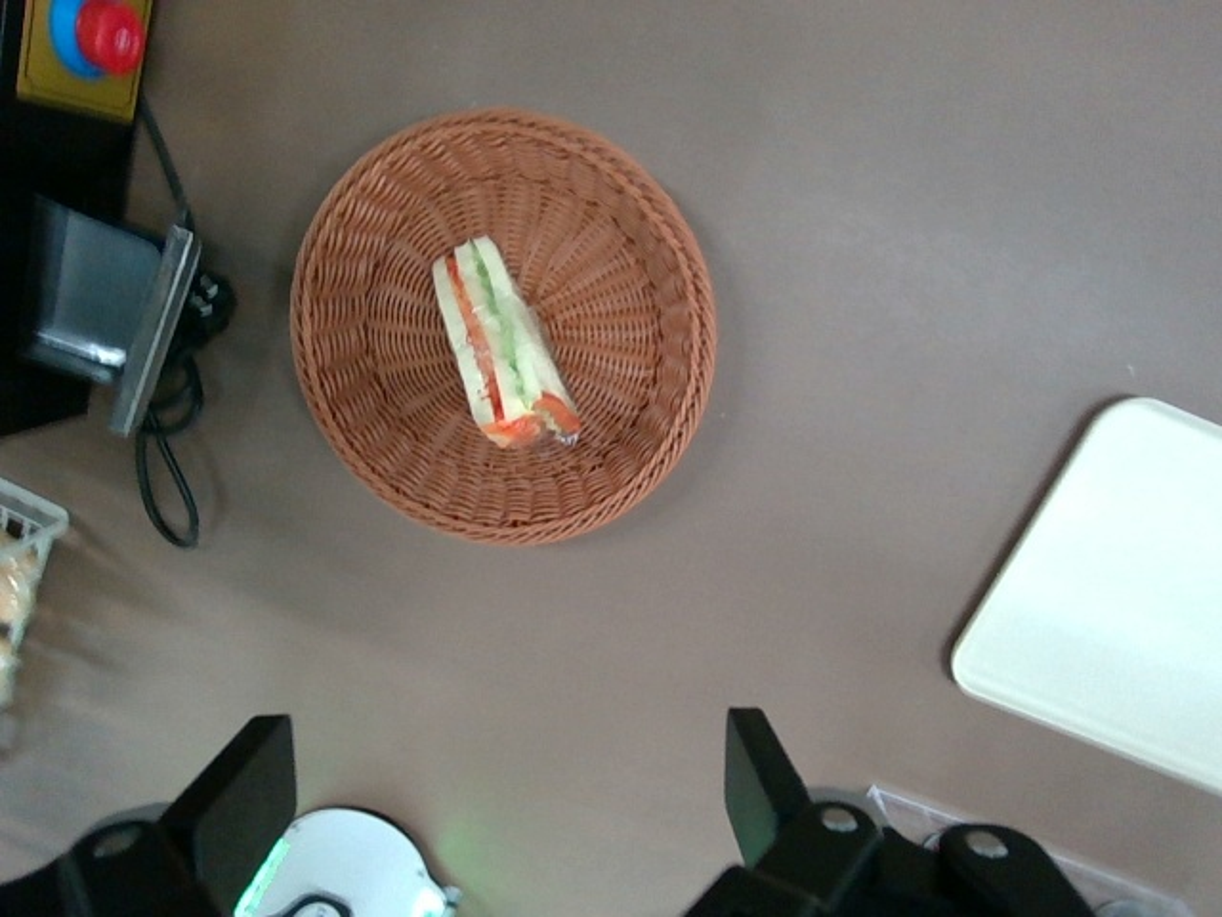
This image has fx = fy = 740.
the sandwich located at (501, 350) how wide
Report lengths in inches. 2.3 in
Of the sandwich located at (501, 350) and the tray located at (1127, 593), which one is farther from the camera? The tray
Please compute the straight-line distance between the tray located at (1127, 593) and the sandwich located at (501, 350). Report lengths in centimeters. 51.2 cm
